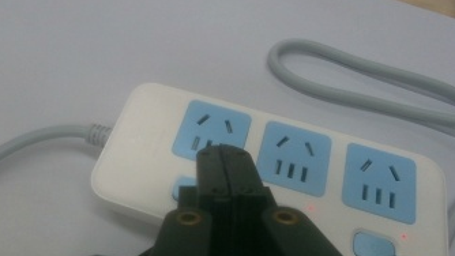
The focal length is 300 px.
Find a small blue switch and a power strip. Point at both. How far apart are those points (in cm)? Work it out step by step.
Small blue switch: pixel (373, 248), depth: about 12.9 cm
Power strip: pixel (365, 187), depth: about 14.0 cm
Gap in the image plane: about 2.6 cm
Depth gap = 14.0 - 12.9 = 1.1 cm
Distance = sqrt(gap in the image plane^2 + depth gap^2) = sqrt(2.6^2 + 1.1^2) = 2.8 cm
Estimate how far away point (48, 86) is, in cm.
19.8
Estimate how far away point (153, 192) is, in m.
0.139
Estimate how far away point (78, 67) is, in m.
0.204
